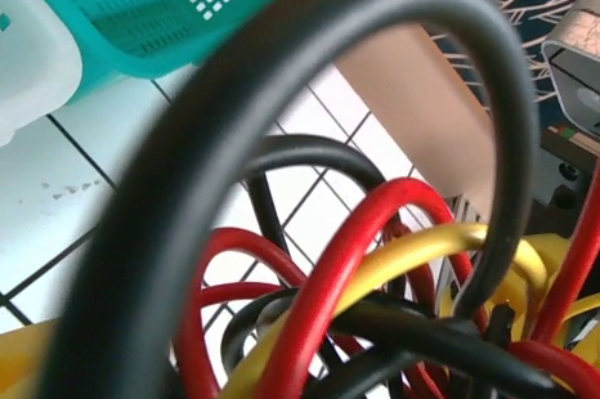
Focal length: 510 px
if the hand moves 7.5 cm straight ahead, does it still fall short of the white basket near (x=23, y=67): yes
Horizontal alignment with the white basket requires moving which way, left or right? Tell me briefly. I'd say left.
